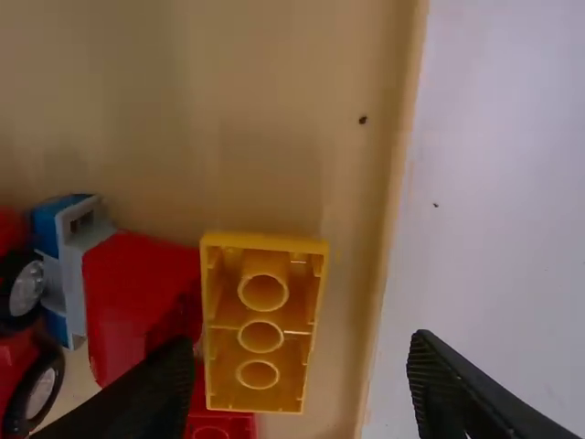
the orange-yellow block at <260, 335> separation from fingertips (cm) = 1.7
